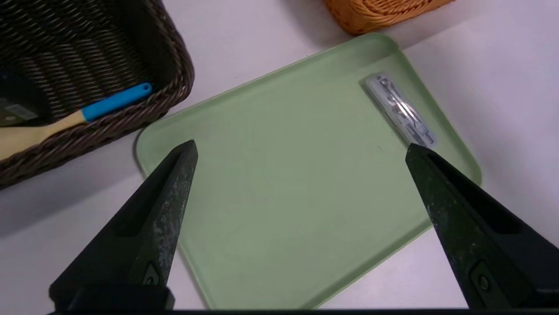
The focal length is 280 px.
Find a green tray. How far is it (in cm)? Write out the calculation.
Pixel: (305, 209)
Edges: (265, 75), (361, 274)
Apparent size = √((361 - 265)² + (274 - 75)²) = 221 px
True size ≈ 27.1 cm
Distance = focal length × true size / apparent size = 280 × 27.1 / 221 = 34.3 cm
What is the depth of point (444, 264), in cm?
34.6
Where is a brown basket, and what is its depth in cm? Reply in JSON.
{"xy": [90, 47], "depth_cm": 33.6}
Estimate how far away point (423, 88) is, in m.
0.400
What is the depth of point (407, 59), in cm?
40.8
